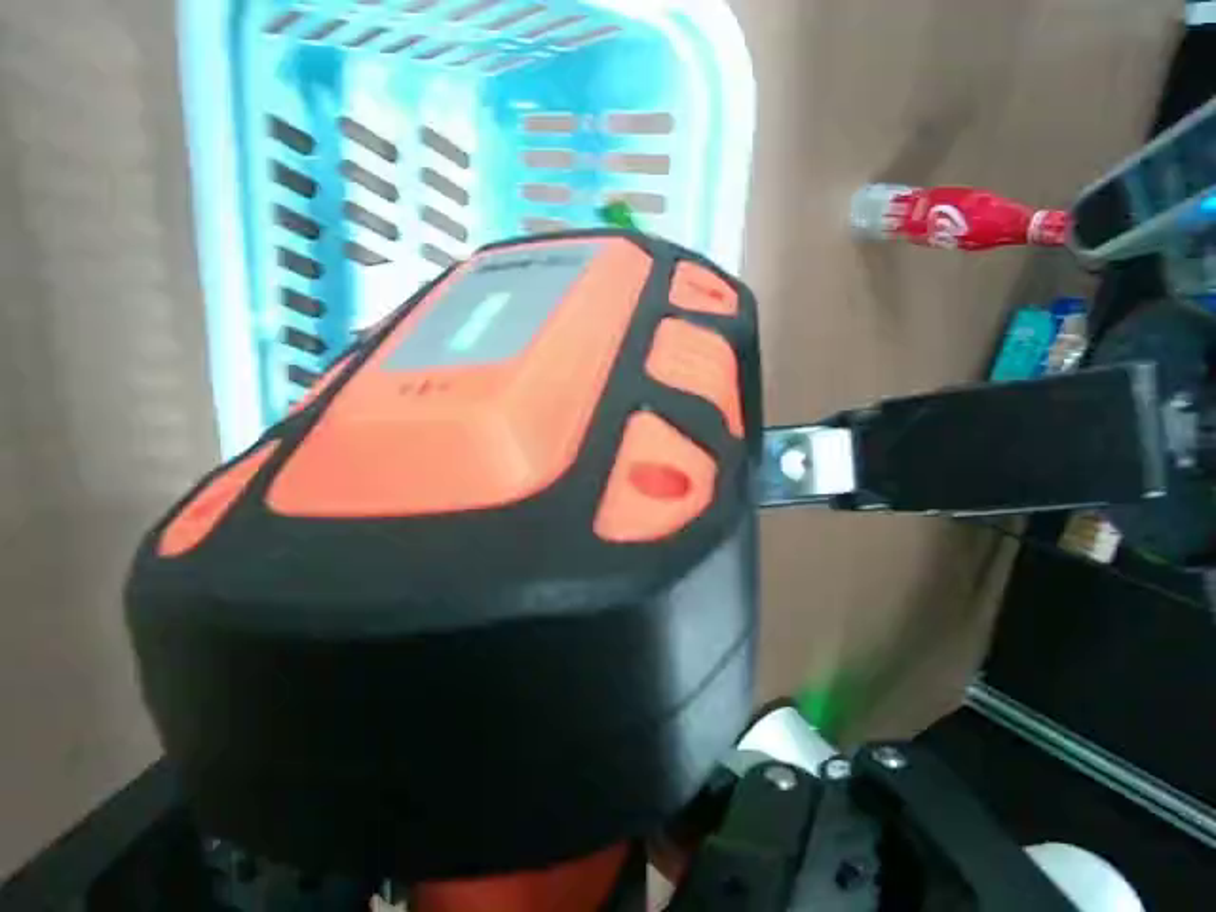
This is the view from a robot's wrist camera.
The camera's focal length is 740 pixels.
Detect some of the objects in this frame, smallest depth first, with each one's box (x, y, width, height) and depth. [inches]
- light blue plastic basket: [180, 0, 574, 454], 15.8 in
- red plastic bottle: [851, 184, 221, 67], 25.2 in

